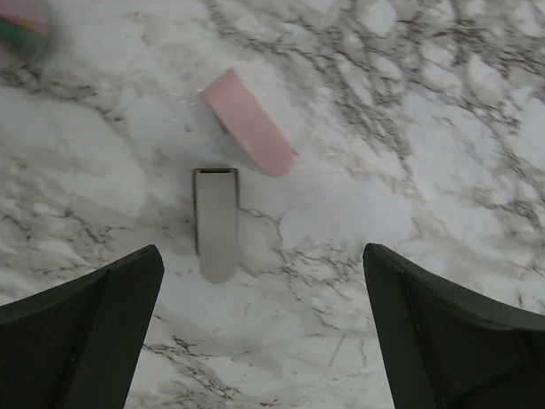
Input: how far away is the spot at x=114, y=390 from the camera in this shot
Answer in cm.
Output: 10.4 centimetres
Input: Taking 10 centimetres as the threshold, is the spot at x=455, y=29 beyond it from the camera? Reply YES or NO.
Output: YES
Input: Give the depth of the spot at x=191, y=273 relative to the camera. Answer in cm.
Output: 23.8 centimetres
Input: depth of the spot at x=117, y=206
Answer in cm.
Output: 22.0 centimetres
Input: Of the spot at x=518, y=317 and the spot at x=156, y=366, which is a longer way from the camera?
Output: The spot at x=156, y=366
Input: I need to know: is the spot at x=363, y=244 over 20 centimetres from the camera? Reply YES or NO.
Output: YES
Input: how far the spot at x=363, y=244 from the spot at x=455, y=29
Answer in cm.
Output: 15.8 centimetres
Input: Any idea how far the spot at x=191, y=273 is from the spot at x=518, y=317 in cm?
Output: 20.0 centimetres
